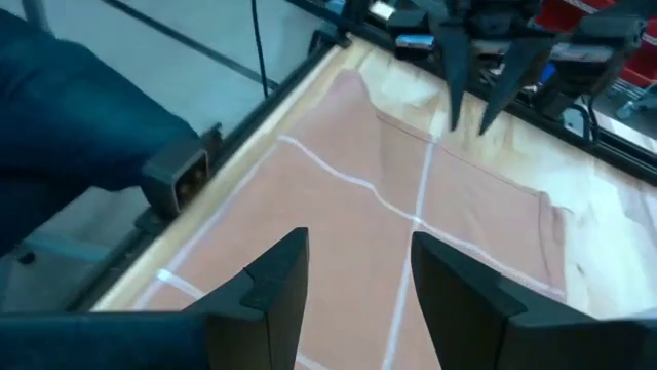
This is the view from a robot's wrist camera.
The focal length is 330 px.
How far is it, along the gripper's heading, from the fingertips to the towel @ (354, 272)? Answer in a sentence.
Only counting the approach direction, the towel @ (354, 272) is forward of the fingertip plane by 157 millimetres.
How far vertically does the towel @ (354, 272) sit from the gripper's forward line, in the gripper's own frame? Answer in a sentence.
For the arm to point straight at the towel @ (354, 272), its up/down shift in the gripper's own frame is 122 millimetres down.
